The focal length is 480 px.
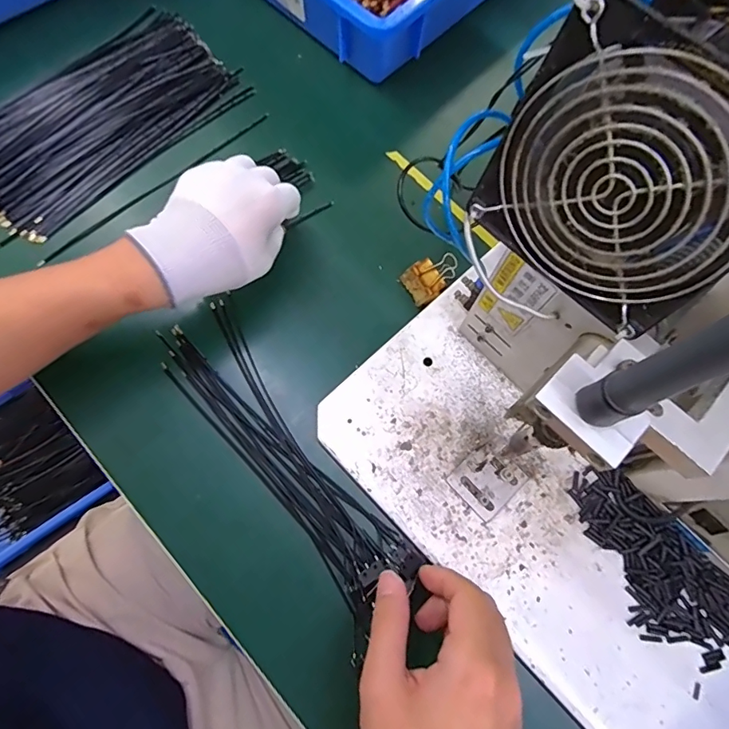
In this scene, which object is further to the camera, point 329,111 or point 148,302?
point 329,111

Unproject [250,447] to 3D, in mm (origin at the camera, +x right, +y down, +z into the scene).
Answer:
(-94, 69, 392)

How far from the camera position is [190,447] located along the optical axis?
42.2 cm

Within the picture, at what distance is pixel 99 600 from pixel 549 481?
42.3 cm

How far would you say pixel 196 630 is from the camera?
47.9cm

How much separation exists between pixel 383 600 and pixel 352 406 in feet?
0.480

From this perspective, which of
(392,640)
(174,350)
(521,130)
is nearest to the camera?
(521,130)

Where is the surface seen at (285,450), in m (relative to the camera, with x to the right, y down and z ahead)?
(-0.065, 0.070, 0.388)

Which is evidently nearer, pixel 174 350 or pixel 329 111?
pixel 174 350

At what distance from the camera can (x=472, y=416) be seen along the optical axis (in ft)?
1.276

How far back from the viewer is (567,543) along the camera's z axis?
36.0cm

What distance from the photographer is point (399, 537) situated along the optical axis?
1.220ft

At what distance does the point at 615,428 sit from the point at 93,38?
2.094 ft

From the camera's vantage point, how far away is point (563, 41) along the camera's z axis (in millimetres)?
198

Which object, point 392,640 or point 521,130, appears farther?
point 392,640

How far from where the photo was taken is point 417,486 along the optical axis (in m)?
0.369

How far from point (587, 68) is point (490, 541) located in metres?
0.303

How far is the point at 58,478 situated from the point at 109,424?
20.60 inches

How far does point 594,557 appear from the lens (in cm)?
35.7

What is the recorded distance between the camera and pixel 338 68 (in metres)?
0.535

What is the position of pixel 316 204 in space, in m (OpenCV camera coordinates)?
(-0.048, -0.159, 0.472)

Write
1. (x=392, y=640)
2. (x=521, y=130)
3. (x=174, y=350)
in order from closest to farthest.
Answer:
1. (x=521, y=130)
2. (x=392, y=640)
3. (x=174, y=350)

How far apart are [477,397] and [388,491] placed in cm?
10.6
